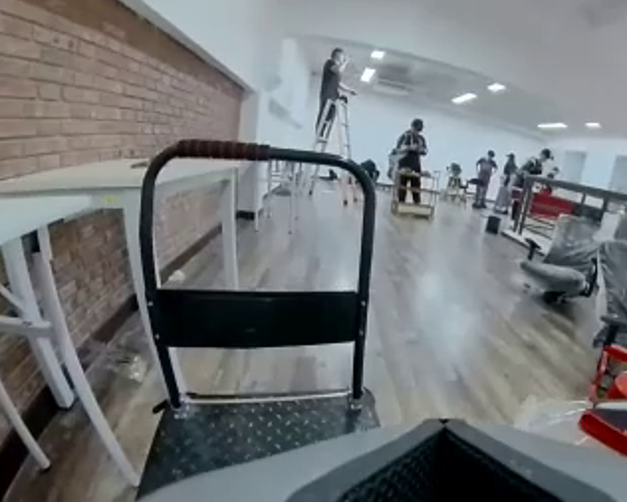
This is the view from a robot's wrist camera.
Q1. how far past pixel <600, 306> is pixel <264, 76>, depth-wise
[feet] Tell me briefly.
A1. Around 7.3 ft, I think.

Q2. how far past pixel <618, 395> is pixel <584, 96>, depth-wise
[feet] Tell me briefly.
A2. Around 8.7 ft, I think.

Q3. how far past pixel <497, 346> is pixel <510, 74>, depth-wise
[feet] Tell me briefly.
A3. Around 5.4 ft, I think.

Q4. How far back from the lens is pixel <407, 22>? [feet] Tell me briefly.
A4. Estimated at 9.6 ft.

